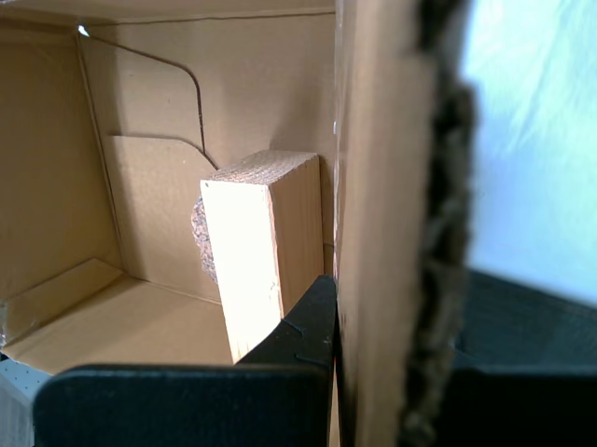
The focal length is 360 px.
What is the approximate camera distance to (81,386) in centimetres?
3.5

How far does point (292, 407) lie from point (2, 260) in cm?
25.7

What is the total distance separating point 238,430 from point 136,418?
0.40 inches

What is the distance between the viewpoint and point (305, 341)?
6.6cm

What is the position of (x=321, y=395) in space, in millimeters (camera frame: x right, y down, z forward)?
(2, 17, 36)

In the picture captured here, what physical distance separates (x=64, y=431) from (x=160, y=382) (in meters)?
0.01

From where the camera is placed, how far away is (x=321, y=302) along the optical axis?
8.5cm

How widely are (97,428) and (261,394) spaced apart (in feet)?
0.06

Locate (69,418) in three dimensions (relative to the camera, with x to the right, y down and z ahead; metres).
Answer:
(-0.024, 0.019, 0.036)

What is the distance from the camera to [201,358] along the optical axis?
232 mm

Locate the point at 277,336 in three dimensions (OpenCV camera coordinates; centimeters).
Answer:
(-0.5, 2.1, 6.8)

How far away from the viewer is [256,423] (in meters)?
0.04

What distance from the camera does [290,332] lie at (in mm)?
69

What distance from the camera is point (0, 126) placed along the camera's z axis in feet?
0.68

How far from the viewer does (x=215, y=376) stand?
0.114 ft

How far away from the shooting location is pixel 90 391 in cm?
3.5
